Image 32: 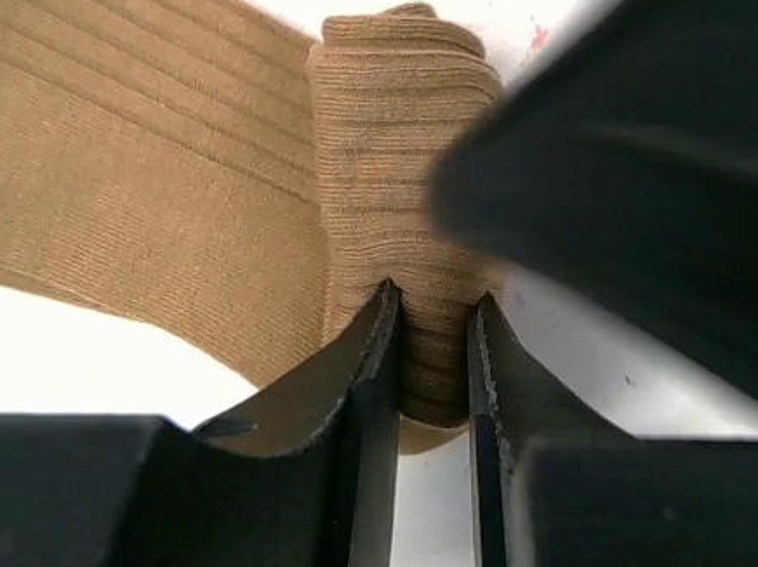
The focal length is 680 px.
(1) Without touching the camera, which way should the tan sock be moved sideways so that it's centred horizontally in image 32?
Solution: Right
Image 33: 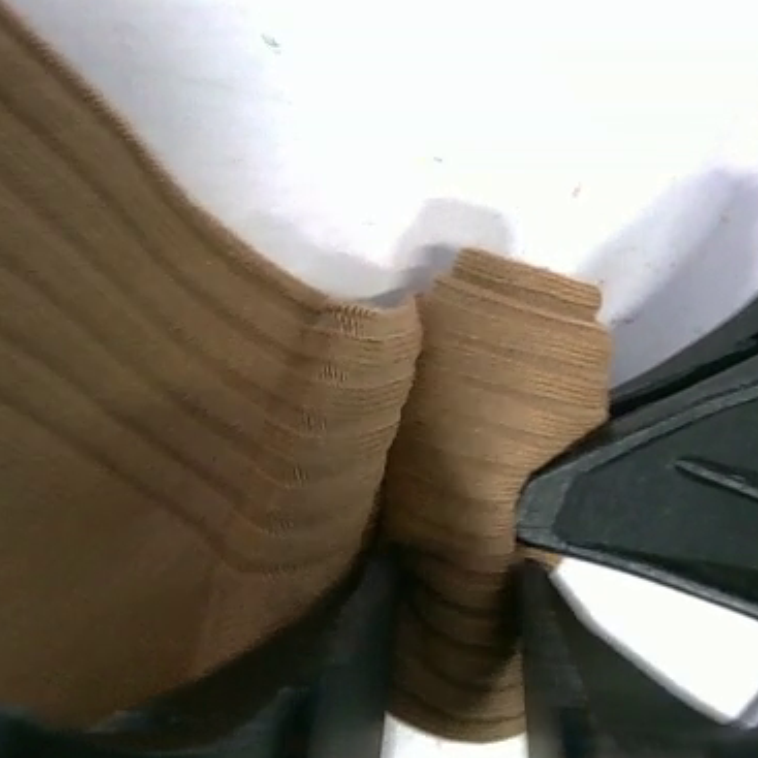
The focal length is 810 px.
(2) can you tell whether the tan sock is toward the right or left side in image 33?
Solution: Right
